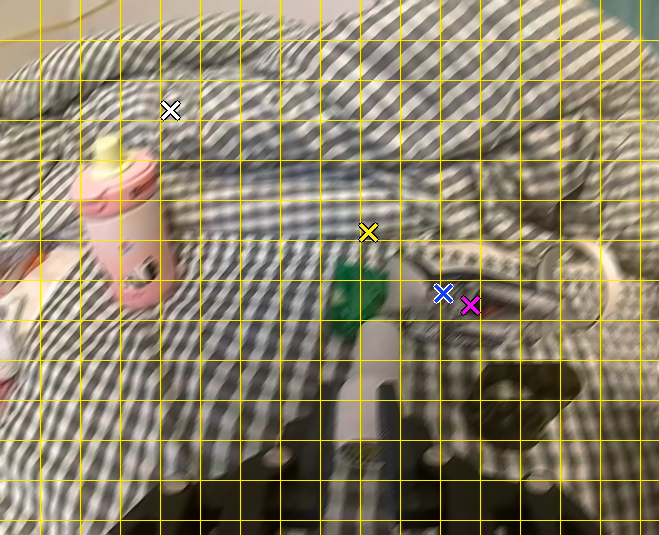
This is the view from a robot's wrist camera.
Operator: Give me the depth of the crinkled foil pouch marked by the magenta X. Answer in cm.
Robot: 20.4
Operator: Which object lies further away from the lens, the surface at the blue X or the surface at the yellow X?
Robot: surface at the yellow X
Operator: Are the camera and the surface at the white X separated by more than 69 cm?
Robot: No
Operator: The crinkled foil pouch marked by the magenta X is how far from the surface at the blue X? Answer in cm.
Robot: 2.9
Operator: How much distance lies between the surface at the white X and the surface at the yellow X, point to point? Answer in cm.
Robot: 25.5
